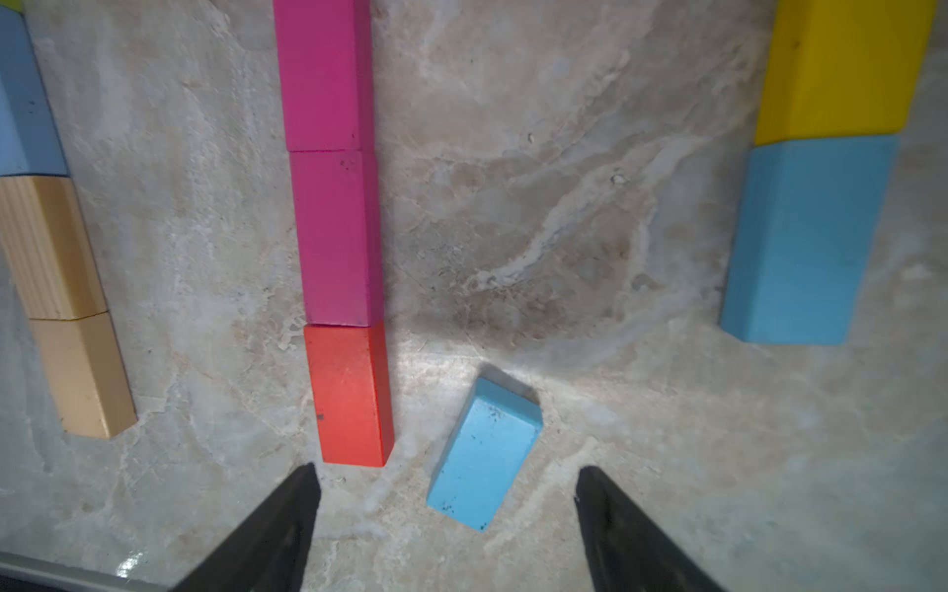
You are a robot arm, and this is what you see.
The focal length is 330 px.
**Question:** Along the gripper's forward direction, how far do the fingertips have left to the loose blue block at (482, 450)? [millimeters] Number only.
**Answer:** 33

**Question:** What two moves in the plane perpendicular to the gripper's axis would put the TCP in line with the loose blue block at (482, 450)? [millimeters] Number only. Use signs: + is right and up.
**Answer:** (11, -25)

